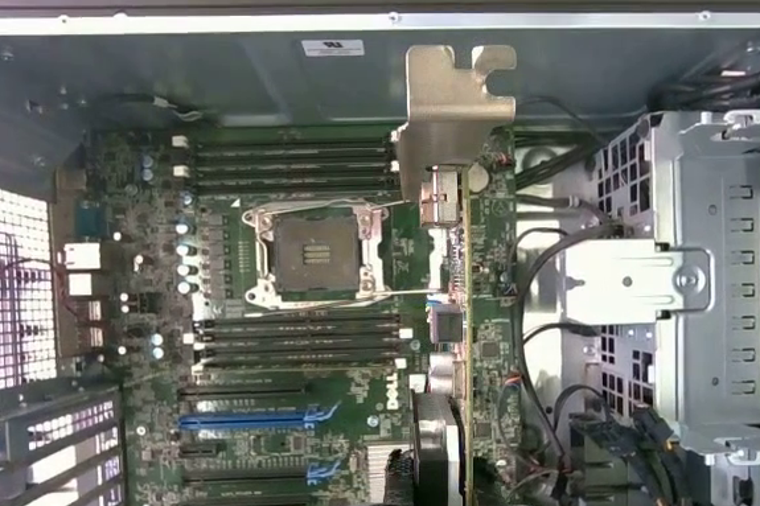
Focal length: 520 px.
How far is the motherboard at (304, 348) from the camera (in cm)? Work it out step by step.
True size: about 29.3 cm
Opposite edges: (92, 353), (508, 345)
Apparent size = sqrt((508 - 92)^2 + (353 - 345)^2) = 416 px
Distance = focal length * true size / apparent size = 520 * 29.3 / 416 = 36.6 cm
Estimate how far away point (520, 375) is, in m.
0.37
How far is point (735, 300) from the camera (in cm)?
30.0
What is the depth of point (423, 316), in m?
0.37
